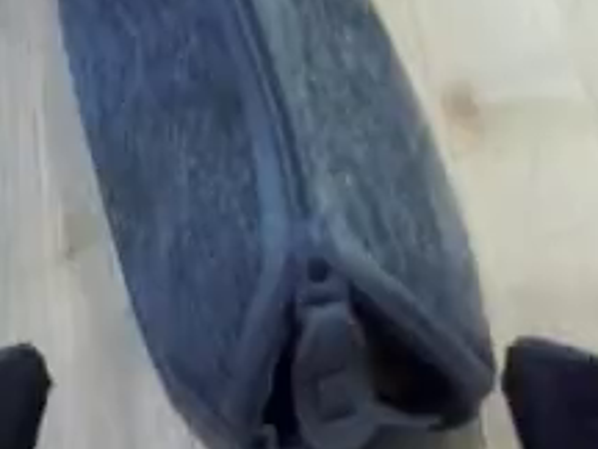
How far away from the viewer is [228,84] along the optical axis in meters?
0.232

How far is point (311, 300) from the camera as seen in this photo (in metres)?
0.208

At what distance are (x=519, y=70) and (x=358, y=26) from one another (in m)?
0.087

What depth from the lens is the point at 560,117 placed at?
0.323m

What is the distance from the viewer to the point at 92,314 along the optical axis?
11.49 inches

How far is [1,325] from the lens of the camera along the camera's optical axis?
0.290 meters

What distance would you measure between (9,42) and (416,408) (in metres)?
0.196

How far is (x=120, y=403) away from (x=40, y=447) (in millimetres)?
25

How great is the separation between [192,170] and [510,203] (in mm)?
113

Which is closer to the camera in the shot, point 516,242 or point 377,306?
point 377,306

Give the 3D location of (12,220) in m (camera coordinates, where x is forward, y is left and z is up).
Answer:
(0.308, 0.088, 0.001)

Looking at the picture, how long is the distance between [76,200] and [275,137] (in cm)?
10.9

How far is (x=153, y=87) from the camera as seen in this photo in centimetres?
25.5

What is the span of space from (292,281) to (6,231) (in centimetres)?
13.0

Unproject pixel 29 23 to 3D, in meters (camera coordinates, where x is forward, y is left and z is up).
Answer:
(0.345, 0.091, 0.067)

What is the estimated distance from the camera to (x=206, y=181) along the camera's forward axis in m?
0.233

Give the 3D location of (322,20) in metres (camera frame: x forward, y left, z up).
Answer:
(0.252, -0.005, 0.050)

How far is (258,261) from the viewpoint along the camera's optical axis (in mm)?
216

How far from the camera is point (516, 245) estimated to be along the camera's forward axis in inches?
11.83
